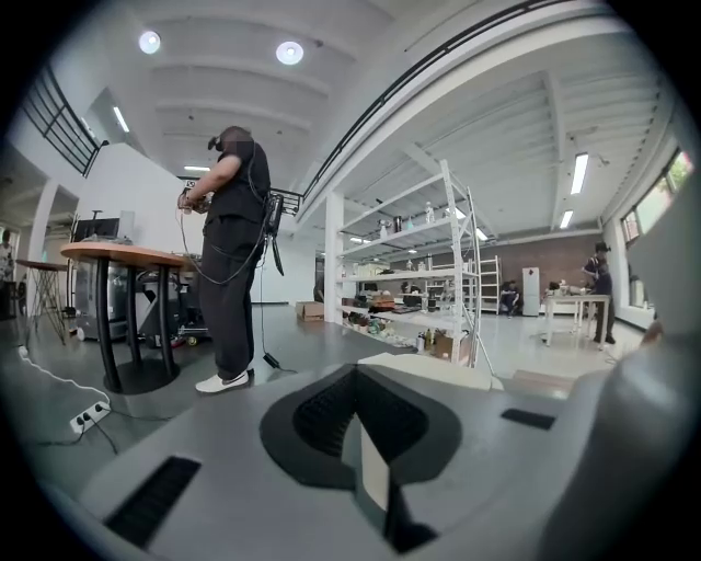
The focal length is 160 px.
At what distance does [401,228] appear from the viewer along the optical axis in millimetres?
1668

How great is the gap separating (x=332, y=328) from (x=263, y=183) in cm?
198.4

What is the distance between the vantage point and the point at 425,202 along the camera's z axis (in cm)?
166.3

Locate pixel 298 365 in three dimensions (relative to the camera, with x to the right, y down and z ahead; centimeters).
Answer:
(-41.3, 62.7, 114.2)

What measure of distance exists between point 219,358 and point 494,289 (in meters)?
6.522

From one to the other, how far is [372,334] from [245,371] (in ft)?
6.021

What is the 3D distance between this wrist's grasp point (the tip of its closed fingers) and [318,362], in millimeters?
1286

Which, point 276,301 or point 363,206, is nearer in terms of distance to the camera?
point 363,206

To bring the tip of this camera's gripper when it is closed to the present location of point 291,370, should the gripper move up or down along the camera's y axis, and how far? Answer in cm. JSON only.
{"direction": "down", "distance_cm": 57.5}

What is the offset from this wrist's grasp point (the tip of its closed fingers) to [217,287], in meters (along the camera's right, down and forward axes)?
(-0.690, -0.029, 0.585)

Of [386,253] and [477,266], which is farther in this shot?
[386,253]

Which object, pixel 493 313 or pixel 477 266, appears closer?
pixel 477 266

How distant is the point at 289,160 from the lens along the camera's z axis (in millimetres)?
5143

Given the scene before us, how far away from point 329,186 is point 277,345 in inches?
110.25

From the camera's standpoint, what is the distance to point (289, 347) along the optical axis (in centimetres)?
149.5

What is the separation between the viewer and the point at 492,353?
1805mm

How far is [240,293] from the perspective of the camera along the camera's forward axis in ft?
2.569

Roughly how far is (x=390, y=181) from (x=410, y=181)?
1.208 ft

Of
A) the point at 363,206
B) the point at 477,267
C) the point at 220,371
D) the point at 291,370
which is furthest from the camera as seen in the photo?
the point at 363,206

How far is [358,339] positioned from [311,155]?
230.17 inches

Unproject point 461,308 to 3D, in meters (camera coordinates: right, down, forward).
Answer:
(0.819, 0.195, 1.111)

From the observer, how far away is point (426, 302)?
6.008ft

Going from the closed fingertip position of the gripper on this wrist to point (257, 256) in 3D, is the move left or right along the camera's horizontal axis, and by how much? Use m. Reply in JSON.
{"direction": "left", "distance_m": 0.565}

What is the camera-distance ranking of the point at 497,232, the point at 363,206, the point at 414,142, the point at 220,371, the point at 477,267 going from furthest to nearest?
the point at 497,232 → the point at 363,206 → the point at 414,142 → the point at 477,267 → the point at 220,371

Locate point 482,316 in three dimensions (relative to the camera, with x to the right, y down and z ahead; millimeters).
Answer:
(3997, 1035, 4301)

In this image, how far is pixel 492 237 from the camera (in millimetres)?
4494

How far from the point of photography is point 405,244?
200.6cm
